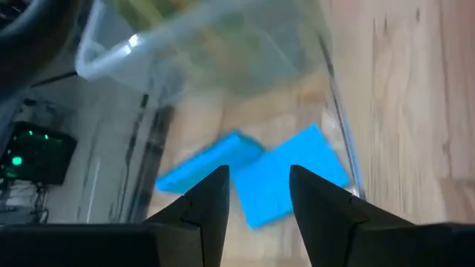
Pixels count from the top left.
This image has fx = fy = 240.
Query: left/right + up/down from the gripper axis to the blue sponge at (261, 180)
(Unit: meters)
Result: right: 0.011 meters; down: 0.063 meters
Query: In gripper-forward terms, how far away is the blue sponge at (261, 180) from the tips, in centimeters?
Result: approx. 10.4 centimeters
